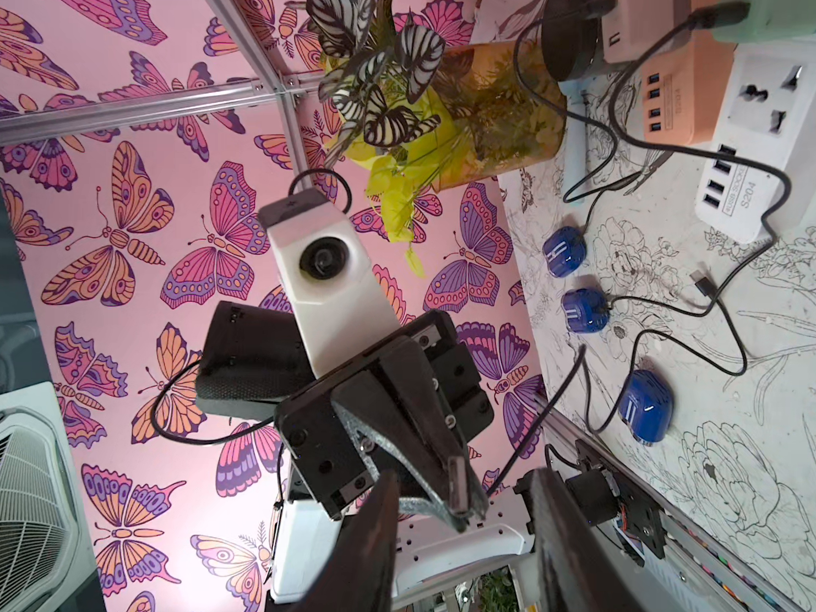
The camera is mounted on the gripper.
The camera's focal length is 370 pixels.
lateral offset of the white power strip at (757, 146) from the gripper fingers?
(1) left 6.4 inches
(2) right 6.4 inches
2
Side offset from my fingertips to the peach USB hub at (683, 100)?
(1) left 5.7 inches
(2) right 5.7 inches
2
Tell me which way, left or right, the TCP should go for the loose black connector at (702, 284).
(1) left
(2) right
2
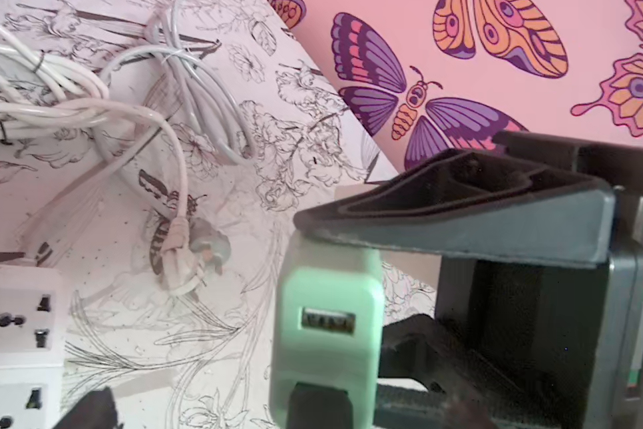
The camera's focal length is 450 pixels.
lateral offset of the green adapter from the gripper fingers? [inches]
Right 0.4 inches
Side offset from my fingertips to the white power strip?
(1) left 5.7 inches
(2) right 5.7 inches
1
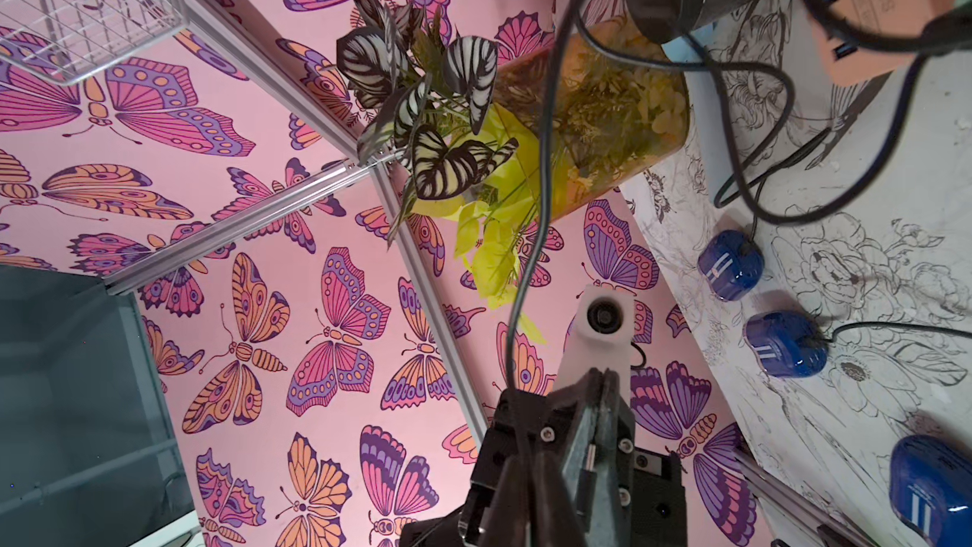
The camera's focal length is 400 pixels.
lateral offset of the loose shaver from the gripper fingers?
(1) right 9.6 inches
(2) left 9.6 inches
1
